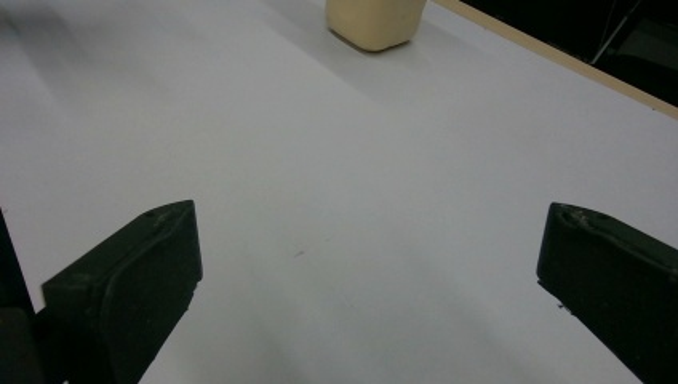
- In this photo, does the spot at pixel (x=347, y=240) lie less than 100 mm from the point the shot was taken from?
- No
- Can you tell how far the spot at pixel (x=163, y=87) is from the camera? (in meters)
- 0.285 m
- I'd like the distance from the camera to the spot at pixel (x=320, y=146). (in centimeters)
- 26.0 cm
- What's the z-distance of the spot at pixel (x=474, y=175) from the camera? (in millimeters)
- 259 mm
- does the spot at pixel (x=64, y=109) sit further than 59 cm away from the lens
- No
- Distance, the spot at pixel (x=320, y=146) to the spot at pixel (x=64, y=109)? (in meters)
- 0.192 m
